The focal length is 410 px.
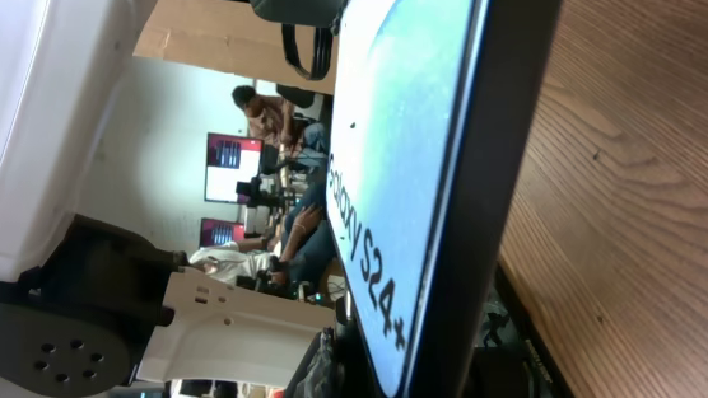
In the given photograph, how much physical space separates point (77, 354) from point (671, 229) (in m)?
0.408

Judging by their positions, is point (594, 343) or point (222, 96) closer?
point (594, 343)

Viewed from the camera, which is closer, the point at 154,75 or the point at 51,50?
the point at 51,50

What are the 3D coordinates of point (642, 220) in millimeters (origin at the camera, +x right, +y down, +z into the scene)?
(228, 17, 318)

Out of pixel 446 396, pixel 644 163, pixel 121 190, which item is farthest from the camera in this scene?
pixel 121 190

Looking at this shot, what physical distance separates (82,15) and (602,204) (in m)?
0.391

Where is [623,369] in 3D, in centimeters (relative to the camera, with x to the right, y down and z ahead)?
(21.5, 13.6, 32.0)

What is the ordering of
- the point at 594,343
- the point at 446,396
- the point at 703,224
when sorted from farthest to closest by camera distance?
the point at 594,343
the point at 703,224
the point at 446,396

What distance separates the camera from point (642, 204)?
320mm

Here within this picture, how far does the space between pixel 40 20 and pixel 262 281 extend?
158.7 cm

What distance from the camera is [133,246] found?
0.292 meters

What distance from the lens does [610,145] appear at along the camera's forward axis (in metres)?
0.354

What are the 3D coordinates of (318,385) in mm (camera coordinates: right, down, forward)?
(-6, 31, 67)

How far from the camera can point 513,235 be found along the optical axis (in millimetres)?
467

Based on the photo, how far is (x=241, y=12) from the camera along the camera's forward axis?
68.0 centimetres

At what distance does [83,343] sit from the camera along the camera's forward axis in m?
0.246

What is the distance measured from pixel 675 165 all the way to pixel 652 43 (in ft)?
0.344

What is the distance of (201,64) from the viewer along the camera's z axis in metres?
0.714

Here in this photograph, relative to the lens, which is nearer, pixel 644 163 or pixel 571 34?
pixel 644 163

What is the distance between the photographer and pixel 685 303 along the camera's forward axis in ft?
0.921

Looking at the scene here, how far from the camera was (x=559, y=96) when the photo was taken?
0.420 meters

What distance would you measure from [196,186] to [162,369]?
382.2 centimetres

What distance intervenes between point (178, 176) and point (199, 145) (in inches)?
13.31
